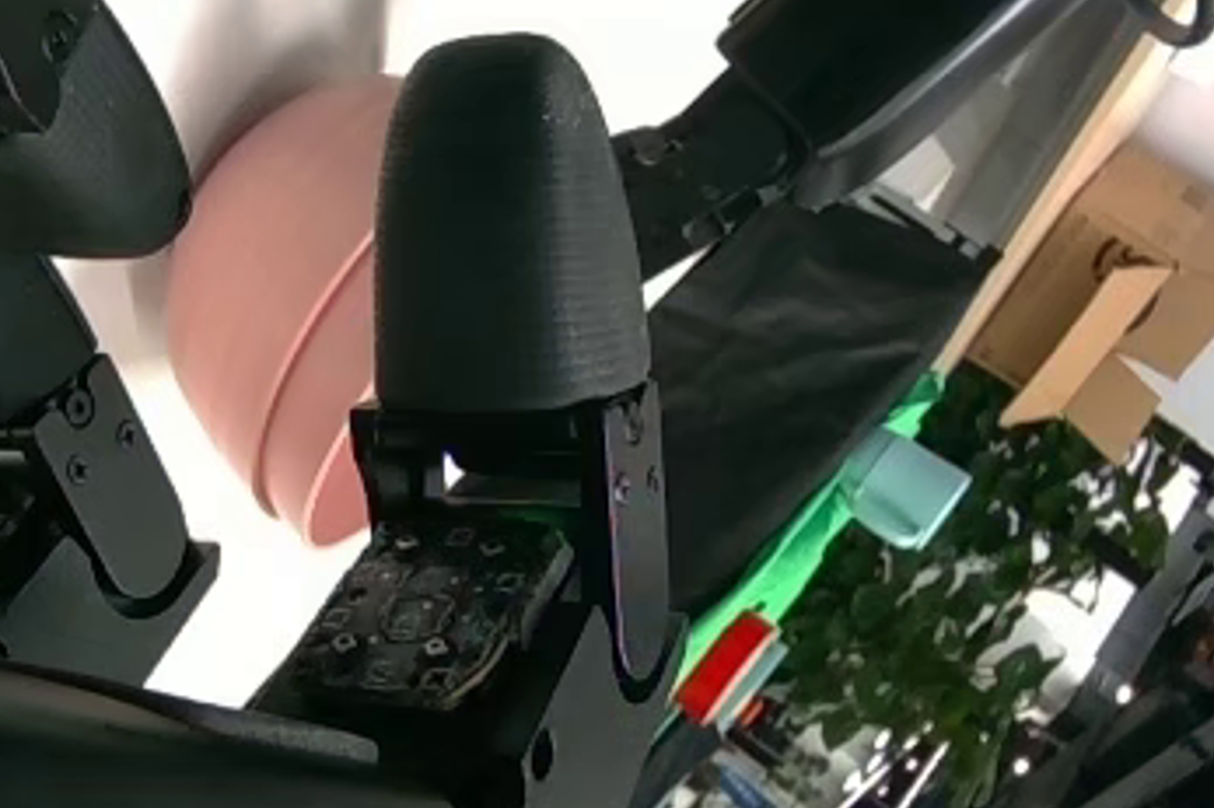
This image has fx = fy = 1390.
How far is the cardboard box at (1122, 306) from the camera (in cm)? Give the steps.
Physical span: about 28.6 cm
Edge pixels: (1044, 241), (1189, 362)
Span in pixels = sqrt((1189 - 1044)^2 + (362 - 241)^2) = 189 px
Distance from the camera = focal length * physical span / span in pixels = 1390 * 28.6 / 189 = 210.3 cm
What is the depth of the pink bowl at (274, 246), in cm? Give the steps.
Physical span: about 9.7 cm
Edge pixels: (258, 496), (290, 102)
Span in pixels = sqrt((290 - 258)^2 + (496 - 102)^2) = 395 px
Distance from the camera = focal length * physical span / span in pixels = 1390 * 9.7 / 395 = 34.1 cm
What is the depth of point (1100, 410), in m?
2.111
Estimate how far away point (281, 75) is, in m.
0.341
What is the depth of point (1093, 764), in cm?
490.7
